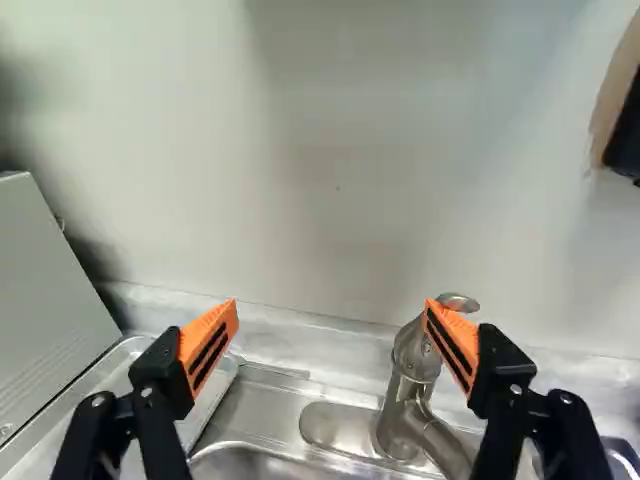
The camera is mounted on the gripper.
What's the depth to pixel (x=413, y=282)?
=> 317mm
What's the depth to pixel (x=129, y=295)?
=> 434mm
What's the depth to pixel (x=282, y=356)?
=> 407mm
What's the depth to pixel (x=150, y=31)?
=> 237mm
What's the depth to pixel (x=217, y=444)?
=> 313mm
